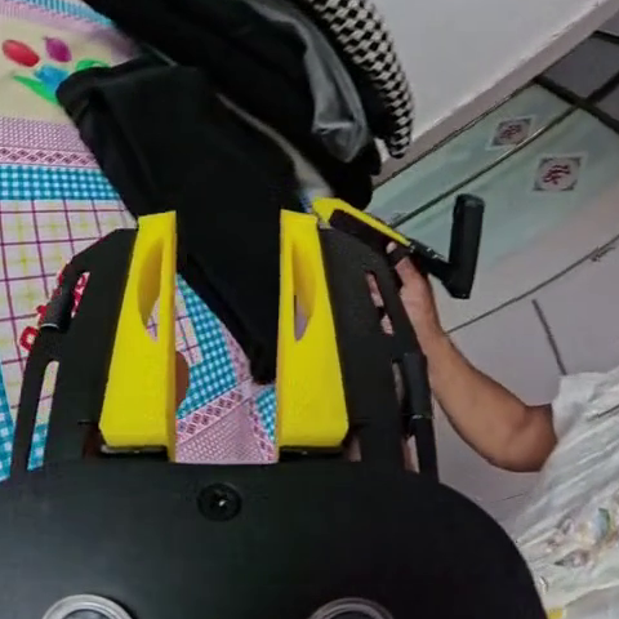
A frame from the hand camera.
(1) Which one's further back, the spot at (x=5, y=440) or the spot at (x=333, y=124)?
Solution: spot at (x=333, y=124)
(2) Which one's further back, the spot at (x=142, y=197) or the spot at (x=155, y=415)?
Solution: spot at (x=142, y=197)
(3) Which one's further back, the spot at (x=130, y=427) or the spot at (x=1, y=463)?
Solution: spot at (x=1, y=463)
